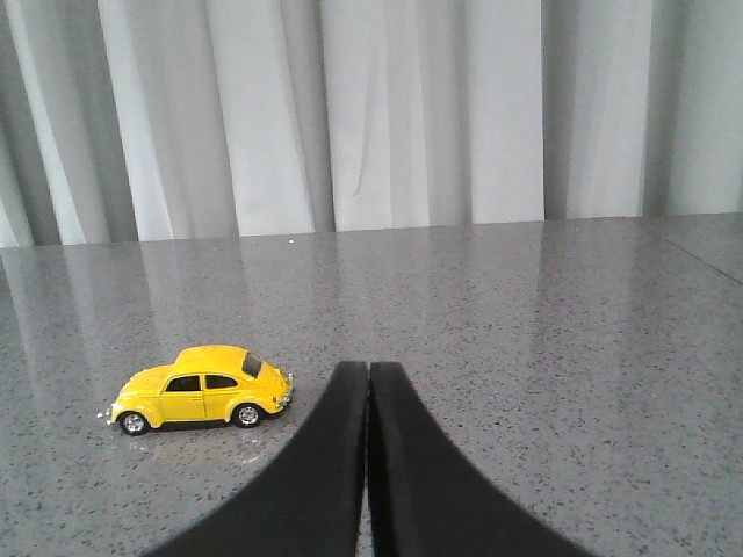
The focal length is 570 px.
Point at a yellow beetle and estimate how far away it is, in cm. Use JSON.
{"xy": [225, 383], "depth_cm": 34.6}
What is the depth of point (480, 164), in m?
0.73
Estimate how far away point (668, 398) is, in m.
0.36
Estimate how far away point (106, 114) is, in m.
0.72
